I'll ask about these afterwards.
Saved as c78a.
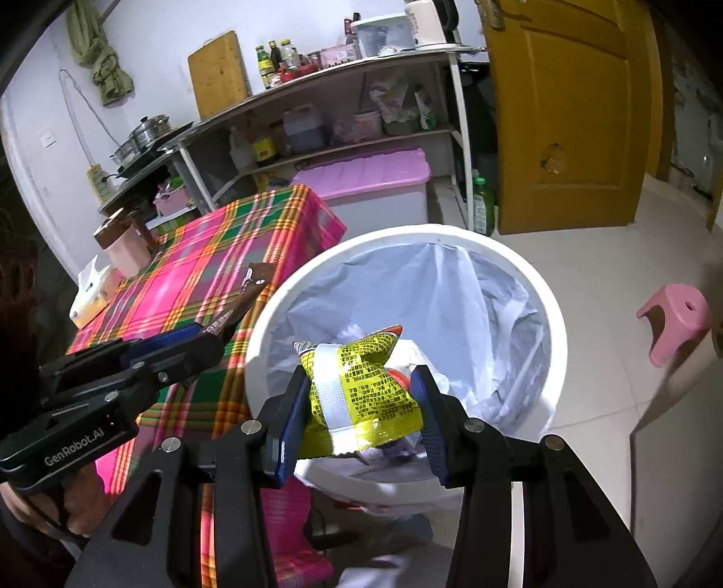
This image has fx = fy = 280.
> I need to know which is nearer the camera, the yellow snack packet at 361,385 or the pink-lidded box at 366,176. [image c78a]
The yellow snack packet
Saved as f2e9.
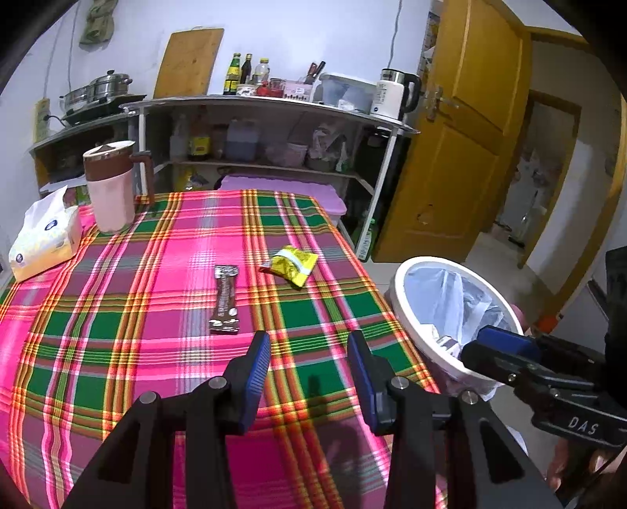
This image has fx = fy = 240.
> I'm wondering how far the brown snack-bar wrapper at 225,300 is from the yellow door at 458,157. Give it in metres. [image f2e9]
Roughly 1.275 m
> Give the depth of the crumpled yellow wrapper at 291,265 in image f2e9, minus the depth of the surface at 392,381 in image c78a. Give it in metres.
0.167 m
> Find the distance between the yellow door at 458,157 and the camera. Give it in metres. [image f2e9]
Roughly 0.956 m
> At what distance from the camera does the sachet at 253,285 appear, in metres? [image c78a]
Roughly 0.165 m
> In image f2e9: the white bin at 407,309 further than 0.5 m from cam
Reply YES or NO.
NO
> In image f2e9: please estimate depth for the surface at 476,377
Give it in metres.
Roughly 0.198 m
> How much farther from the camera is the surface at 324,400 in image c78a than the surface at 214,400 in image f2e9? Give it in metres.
0.031 m
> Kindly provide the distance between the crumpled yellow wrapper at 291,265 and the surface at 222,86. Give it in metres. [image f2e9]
Roughly 1.210 m
